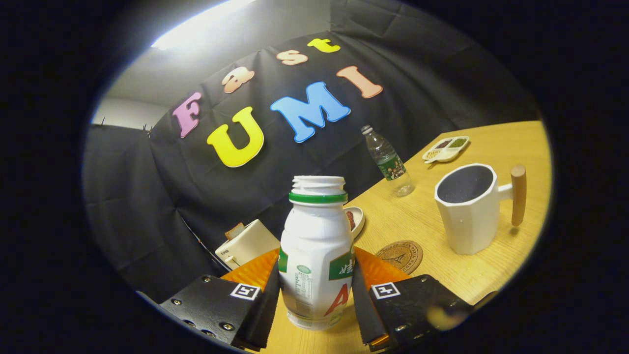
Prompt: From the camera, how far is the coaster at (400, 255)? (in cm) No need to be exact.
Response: Around 20 centimetres

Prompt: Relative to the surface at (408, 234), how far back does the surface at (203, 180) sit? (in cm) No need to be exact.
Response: Around 45 centimetres

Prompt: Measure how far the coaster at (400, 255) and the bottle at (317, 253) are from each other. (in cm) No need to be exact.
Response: Around 18 centimetres

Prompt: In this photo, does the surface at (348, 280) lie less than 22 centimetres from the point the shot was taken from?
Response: Yes

